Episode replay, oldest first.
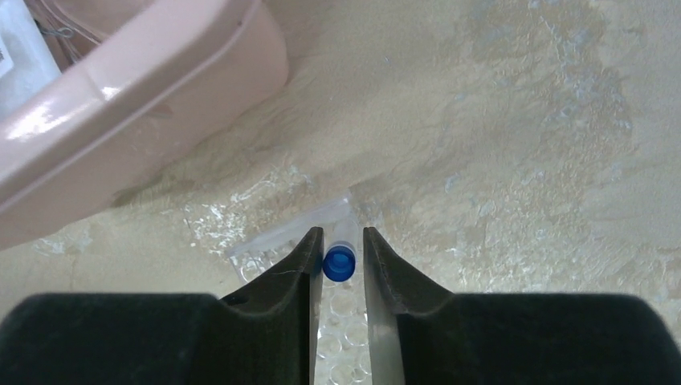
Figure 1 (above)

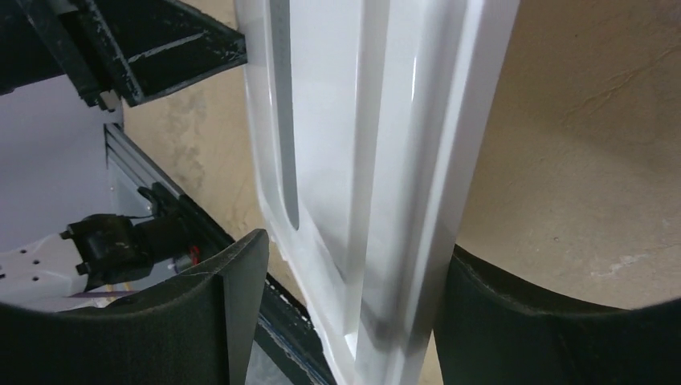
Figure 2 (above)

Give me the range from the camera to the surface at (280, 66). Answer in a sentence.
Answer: In camera coordinates, the surface at (280, 66) has a depth of 186 millimetres.
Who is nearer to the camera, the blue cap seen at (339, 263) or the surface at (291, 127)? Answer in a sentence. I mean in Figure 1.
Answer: Of the blue cap seen at (339, 263) and the surface at (291, 127), the one in front from the camera's view is the blue cap seen at (339, 263).
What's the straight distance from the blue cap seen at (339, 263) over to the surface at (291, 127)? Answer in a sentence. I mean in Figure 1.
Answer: The vector from the blue cap seen at (339, 263) to the surface at (291, 127) has a length of 111 millimetres.
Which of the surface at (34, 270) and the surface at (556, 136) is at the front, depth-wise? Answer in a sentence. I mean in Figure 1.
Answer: Between the surface at (34, 270) and the surface at (556, 136), the lens is nearest to the surface at (556, 136).
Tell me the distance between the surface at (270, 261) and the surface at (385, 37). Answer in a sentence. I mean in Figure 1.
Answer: The direct distance between the surface at (270, 261) and the surface at (385, 37) works out to 157 millimetres.
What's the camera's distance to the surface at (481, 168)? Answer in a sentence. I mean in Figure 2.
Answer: Measured from the camera, the surface at (481, 168) is 237 millimetres away.
